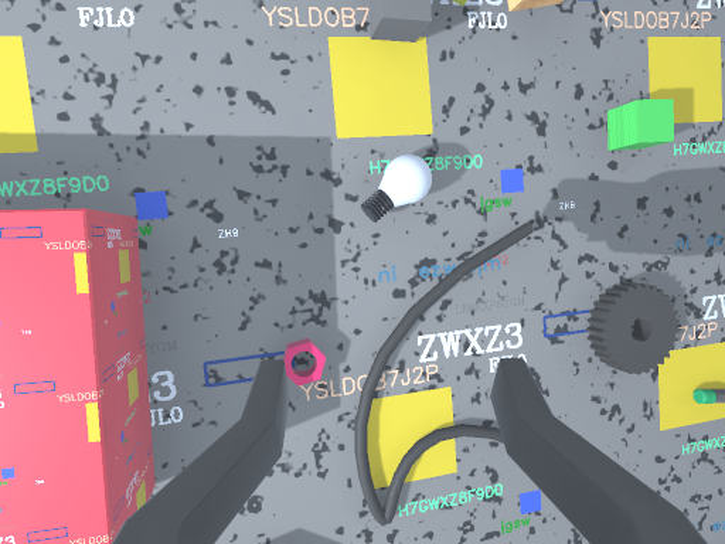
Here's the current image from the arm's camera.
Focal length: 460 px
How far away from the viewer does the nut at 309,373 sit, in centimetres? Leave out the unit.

23.0

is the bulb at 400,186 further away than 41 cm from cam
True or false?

false

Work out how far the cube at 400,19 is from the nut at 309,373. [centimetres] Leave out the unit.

17.1

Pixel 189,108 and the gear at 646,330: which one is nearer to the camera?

pixel 189,108

